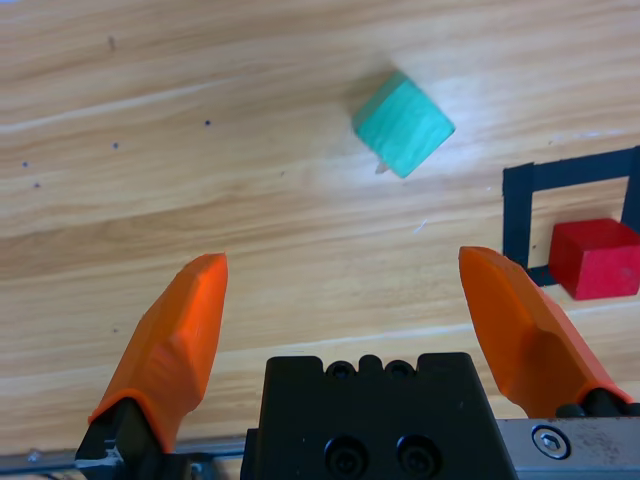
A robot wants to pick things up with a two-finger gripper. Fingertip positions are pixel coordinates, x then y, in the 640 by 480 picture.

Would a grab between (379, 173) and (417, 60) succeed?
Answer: Yes

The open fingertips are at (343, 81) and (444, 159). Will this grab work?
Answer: Yes

